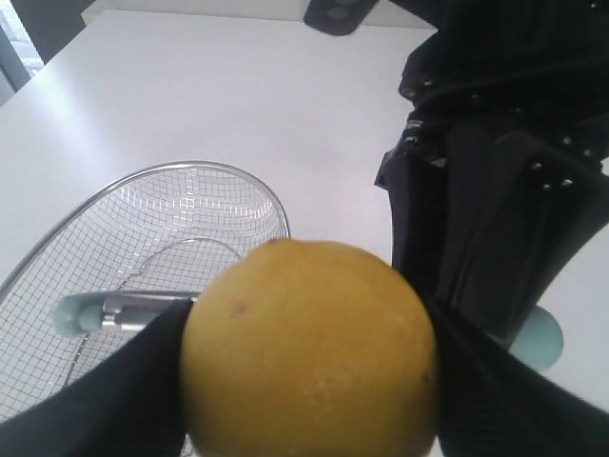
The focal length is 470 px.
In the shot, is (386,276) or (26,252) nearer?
(386,276)

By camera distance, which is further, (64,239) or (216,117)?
(216,117)

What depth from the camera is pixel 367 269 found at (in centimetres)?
9.5

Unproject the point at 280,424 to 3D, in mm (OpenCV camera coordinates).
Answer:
(-4, 36, 78)

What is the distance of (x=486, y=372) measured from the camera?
0.269 ft

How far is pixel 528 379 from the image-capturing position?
80 mm

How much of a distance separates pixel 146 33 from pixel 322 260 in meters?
0.805

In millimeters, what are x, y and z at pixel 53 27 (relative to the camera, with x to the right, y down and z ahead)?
(-517, -373, 983)

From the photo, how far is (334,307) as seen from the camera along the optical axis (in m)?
0.085

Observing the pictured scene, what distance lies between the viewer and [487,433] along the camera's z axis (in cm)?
7.7

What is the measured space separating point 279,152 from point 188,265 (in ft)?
0.593

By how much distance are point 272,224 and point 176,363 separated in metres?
0.297

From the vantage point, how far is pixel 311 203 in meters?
0.478

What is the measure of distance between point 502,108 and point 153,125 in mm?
531

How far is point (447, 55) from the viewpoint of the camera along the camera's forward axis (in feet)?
0.509

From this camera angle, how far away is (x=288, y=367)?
0.262ft

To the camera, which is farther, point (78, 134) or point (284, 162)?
point (78, 134)

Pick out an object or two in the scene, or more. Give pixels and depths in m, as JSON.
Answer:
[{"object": "lemon", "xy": [309, 347], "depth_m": 0.081}, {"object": "basket", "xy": [144, 239], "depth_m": 0.429}]
